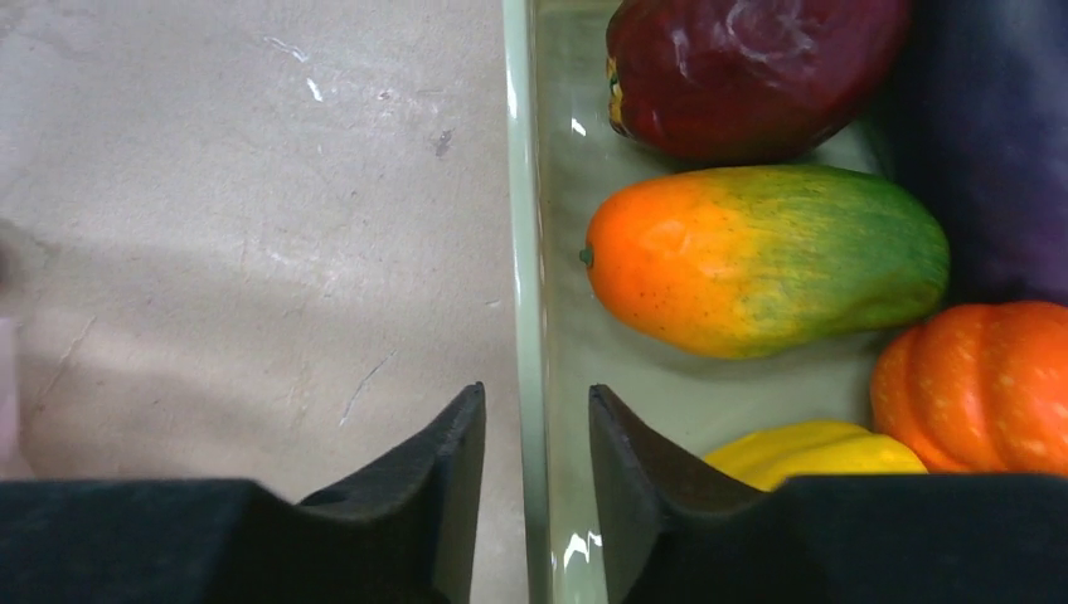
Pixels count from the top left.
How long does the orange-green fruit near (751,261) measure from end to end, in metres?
0.112 metres end to end.
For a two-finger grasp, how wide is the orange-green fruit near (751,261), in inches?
About 2.2 inches across.
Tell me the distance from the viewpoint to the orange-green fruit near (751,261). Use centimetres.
It's 15.3 centimetres away.
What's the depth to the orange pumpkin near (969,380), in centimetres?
Depth: 15.2 centimetres.
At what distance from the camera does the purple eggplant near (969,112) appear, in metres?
Its depth is about 0.154 metres.
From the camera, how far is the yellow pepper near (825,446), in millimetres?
Estimated at 170 millimetres.
